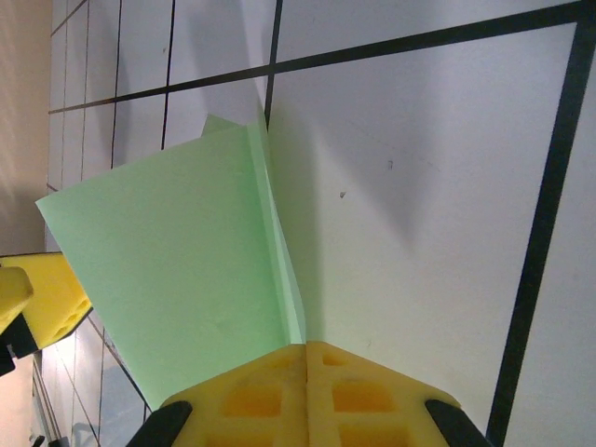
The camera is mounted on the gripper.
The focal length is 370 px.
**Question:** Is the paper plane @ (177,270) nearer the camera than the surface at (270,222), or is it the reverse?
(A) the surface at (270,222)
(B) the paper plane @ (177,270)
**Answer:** (B)

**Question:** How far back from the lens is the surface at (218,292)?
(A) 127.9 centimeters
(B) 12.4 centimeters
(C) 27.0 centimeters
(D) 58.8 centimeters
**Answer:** (B)

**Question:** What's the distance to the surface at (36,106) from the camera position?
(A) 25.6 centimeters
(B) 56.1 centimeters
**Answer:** (B)

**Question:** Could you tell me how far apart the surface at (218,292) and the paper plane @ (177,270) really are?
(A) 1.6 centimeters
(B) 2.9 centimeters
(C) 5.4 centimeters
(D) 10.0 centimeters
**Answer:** (A)

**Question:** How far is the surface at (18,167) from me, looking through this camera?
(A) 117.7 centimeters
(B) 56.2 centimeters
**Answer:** (B)

